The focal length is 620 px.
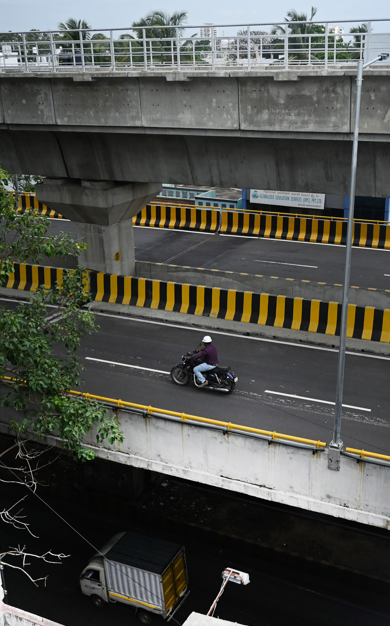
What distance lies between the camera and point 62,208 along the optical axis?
22.0 metres

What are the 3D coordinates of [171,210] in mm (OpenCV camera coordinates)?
(-1278, -5626, 34133)

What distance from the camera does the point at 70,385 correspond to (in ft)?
43.7

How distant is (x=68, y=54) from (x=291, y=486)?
13.9 metres

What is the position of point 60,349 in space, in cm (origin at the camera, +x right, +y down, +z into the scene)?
(-401, 110, 1867)

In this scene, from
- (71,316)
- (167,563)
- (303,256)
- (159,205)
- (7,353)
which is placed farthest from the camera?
(159,205)

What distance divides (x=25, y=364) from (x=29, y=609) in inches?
259

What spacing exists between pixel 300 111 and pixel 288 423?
752 centimetres

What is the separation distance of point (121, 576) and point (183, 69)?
14309 mm

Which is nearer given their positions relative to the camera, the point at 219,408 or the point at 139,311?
the point at 219,408

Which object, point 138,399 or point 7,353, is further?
point 138,399

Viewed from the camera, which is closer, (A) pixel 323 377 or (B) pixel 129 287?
(A) pixel 323 377

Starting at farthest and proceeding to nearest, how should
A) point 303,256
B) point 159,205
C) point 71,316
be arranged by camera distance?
point 159,205, point 303,256, point 71,316

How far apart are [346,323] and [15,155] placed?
14.6 metres

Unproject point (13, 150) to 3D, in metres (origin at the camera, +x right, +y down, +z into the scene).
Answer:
(-6.11, -5.49, 21.04)

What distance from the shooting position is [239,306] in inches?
795

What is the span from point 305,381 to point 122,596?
6974mm

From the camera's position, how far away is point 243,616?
48.8 ft

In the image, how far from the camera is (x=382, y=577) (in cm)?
1571

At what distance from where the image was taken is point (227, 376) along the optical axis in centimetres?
1537

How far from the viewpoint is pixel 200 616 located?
6.30 meters

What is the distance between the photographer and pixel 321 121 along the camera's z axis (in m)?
15.1

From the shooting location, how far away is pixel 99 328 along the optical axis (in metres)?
14.7
